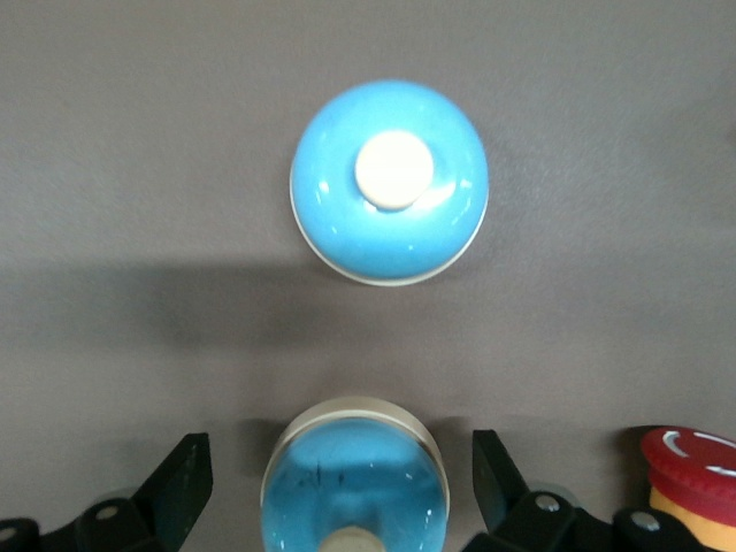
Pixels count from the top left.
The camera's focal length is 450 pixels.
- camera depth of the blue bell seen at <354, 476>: 5 in.
